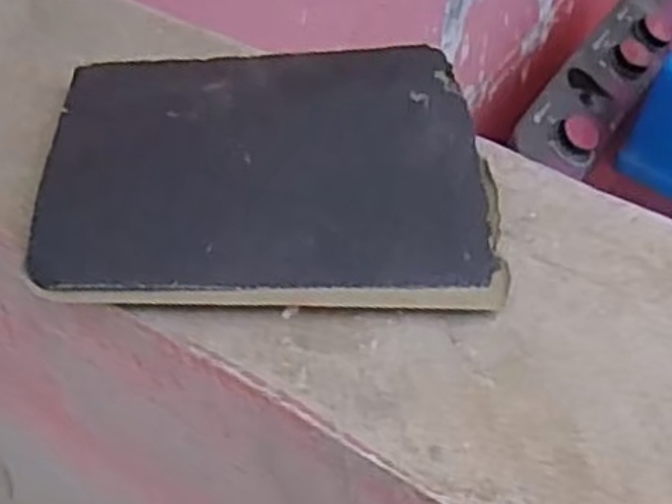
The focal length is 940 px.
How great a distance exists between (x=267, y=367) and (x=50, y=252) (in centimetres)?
7.3

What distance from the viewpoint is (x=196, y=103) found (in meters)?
0.317

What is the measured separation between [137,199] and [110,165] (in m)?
0.018

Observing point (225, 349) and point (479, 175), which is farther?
point (479, 175)

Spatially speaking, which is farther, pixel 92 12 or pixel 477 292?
pixel 92 12

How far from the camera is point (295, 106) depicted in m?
0.316

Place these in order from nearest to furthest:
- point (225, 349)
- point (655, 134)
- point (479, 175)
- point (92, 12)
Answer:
point (225, 349) < point (479, 175) < point (92, 12) < point (655, 134)

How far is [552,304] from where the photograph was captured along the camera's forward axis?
280 mm

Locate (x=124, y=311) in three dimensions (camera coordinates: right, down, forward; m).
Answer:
(-0.062, 0.017, 0.274)

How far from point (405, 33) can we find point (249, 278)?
81.4 cm

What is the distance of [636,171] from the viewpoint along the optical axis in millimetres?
1220

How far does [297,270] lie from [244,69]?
0.291 ft

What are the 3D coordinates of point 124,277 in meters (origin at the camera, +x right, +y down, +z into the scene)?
(-0.061, 0.007, 0.268)

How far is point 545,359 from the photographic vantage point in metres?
0.268

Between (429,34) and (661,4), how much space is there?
0.526m

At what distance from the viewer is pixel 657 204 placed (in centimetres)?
121.3

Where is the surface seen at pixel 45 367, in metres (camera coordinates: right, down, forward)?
(-0.106, 0.042, 0.340)

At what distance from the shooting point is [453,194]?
0.300m

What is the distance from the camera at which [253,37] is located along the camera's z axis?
2.656 ft

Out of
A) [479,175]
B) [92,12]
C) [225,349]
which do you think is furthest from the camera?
[92,12]

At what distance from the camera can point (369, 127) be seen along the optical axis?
1.025 ft

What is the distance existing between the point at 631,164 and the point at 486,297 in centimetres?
100.9
